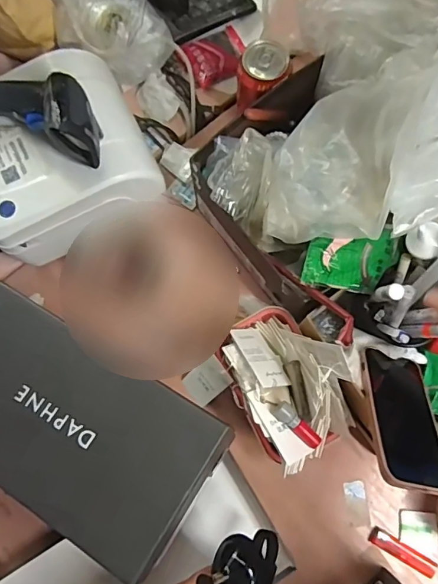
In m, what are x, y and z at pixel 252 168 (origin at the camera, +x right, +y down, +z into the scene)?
(0.037, -0.124, 0.479)

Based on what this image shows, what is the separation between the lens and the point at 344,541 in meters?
0.519

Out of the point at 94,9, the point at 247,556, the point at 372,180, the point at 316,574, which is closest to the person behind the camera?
the point at 247,556

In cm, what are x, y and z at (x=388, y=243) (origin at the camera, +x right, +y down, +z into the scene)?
(17.4, -4.8, 46.9)

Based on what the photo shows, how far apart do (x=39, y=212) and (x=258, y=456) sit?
0.361m

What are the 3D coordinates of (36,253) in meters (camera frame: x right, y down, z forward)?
(-0.210, -0.044, 0.558)

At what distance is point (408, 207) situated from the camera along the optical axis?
0.414m

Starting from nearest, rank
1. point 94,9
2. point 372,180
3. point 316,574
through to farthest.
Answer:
point 372,180
point 316,574
point 94,9

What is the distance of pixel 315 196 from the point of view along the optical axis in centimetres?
46.7

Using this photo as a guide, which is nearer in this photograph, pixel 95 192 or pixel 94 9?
pixel 95 192

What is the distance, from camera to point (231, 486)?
0.525 m

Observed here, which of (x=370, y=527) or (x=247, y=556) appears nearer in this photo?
(x=247, y=556)

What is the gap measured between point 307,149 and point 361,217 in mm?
91

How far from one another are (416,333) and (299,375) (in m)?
0.139

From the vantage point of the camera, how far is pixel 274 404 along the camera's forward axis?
0.459 m

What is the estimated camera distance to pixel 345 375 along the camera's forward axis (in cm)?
44.9

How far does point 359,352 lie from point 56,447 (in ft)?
1.024

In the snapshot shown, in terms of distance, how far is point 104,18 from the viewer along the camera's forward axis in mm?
571

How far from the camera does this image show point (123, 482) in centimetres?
43.1

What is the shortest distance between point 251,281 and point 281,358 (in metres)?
0.116

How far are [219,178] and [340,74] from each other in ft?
0.663

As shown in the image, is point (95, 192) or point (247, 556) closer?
point (247, 556)

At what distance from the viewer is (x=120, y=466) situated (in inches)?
17.21
